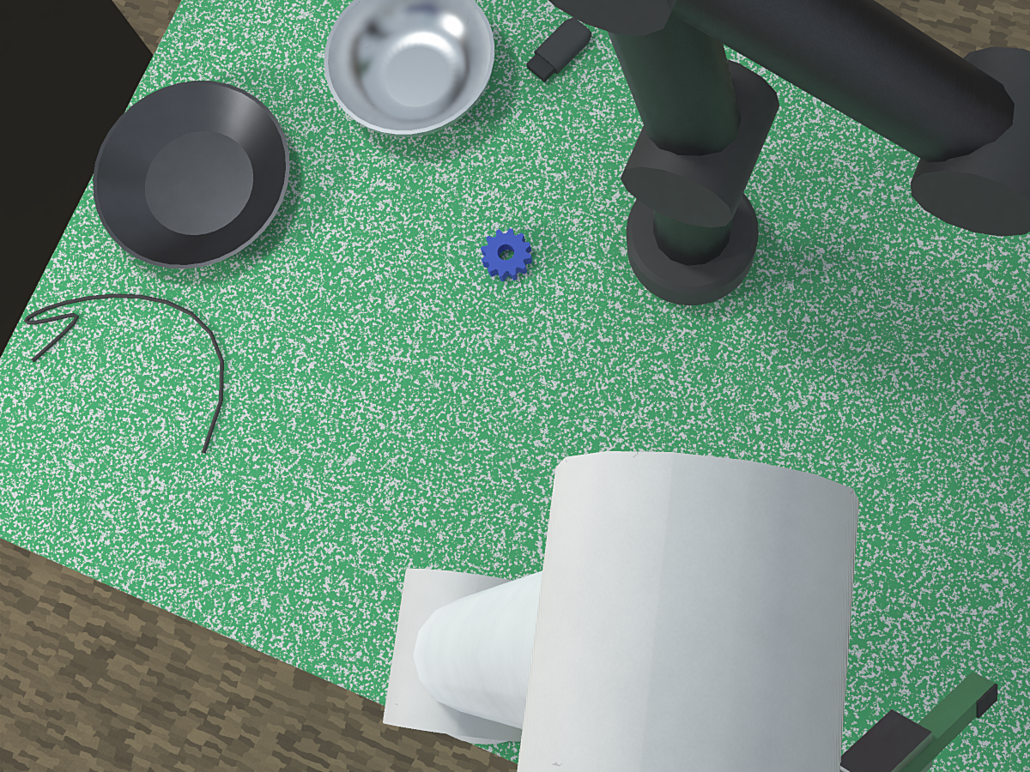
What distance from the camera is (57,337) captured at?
96.6 centimetres

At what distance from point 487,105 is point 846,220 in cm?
28.0

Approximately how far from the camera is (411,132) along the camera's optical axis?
93.9 centimetres

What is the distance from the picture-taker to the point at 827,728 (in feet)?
1.00

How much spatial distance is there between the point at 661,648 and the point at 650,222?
25.14 inches

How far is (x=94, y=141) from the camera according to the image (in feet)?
5.13

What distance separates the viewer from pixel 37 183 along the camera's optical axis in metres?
1.48

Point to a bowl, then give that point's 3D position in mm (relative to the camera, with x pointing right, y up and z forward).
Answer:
(408, 63), at (-81, 247, 991)

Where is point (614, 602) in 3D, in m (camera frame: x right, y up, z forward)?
(0.023, -0.051, 0.305)

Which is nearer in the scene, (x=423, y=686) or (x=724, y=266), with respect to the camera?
(x=423, y=686)

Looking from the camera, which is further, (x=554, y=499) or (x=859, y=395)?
(x=859, y=395)

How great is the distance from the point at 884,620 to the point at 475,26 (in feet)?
1.70

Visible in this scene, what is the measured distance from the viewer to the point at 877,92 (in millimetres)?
633

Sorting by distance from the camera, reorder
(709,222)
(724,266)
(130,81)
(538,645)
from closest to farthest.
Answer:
(538,645) < (709,222) < (724,266) < (130,81)

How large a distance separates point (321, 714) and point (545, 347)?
1.05 meters

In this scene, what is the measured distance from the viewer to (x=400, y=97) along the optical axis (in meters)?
0.98

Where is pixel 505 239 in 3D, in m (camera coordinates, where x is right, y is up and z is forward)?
(-0.007, 0.106, 0.940)

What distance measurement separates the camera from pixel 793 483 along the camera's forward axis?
0.31 metres
